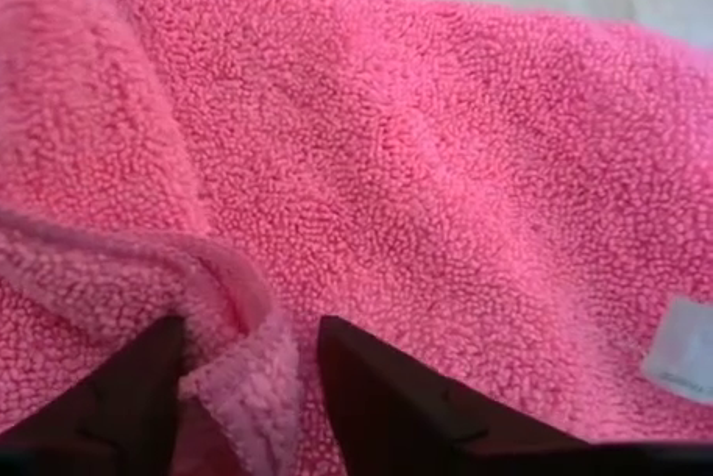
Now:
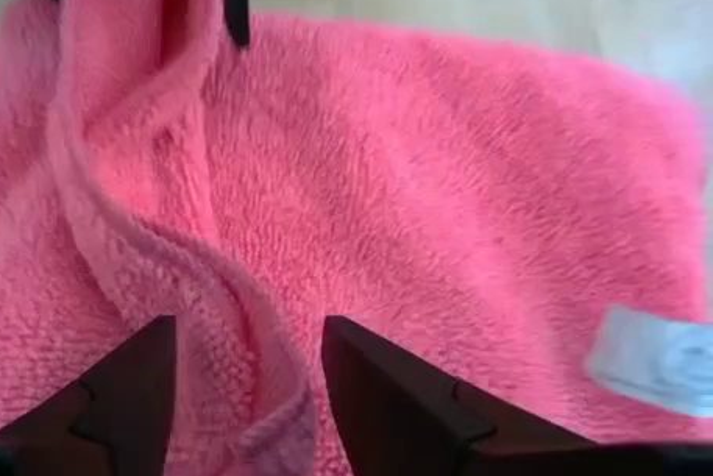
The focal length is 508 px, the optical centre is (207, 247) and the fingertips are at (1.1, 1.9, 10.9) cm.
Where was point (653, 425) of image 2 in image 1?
[710, 431]
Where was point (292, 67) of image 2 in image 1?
[308, 40]
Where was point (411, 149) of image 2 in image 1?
[439, 129]
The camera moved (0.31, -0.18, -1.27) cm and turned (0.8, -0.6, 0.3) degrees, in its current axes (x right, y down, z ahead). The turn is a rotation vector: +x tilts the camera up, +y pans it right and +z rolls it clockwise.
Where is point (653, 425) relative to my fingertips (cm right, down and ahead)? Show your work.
Same point in image 1: (710, 431)
Lens distortion: small
Without the rotation = (710, 431) rotated by (-0.8, 0.6, -0.3) degrees = (724, 438)
Disparity in x = 724 − 653 = 71 px
Pixels from centre = 724 − 207 = 517 px
Depth = (focal length × move right − pixels from centre × move ahead) / disparity = (508 × 0.31 − 517 × (-1.27)) / 71 = (157.48 − (-656.59)) / 71 = 814.07 / 71 = 11.5 cm
Right of the camera ≈ 10.3 cm
Down from the camera ≈ 4.1 cm
From the fingertips = (right, down, depth) − fingertips = (10.3, 4.1, 11.5) − (1.1, 1.9, 10.9) = (9.2, 2.2, 0.6) cm
Is that point where the fingertips would close? no
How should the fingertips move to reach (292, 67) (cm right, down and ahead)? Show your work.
Same point in image 1: (308, 40)
Lens distortion: small
Without the rotation = (308, 40) rotated by (-0.8, 0.6, -0.3) degrees = (312, 47)
Disparity in x = 312 − 292 = 20 px
Pixels from centre = 312 − 207 = 105 px
Depth = (focal length × move right − pixels from centre × move ahead) / disparity = (508 × 0.31 − 105 × (-1.27)) / 20 = (157.48 − (-133.35)) / 20 = 290.83 / 20 = 14.5 cm
Right of the camera = (x − centre x) × depth / focal length = (292 − 207) × 14.5 / 508 = 2.4 cm
Down from the camera = (y − centre y) × depth / focal length = (67 − 247) × 14.5 / 508 = -5.1 cm
From the fingertips = (right, down, depth) − fingertips = (2.4, -5.1, 14.5) − (1.1, 1.9, 10.9) = (1.3, -7.0, 3.6) cm
Is that point where the fingertips would close? no
